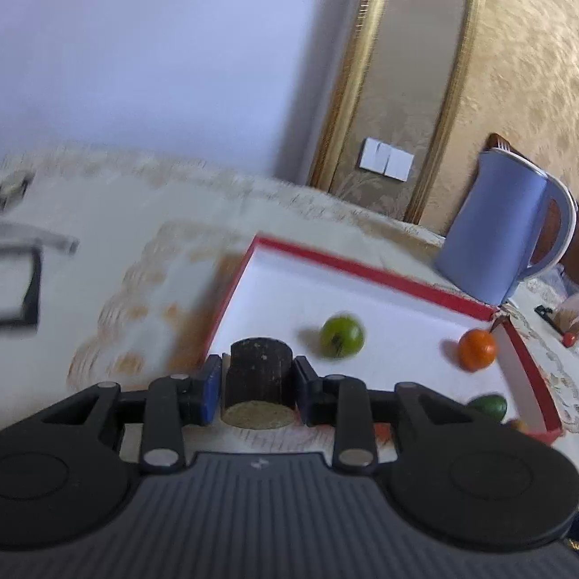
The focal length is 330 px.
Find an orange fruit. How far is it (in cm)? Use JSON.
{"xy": [477, 350], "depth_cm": 26.5}
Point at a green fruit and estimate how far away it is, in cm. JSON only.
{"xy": [341, 334], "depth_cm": 23.5}
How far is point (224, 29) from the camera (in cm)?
70.9
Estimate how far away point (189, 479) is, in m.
0.053
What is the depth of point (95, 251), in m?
0.297
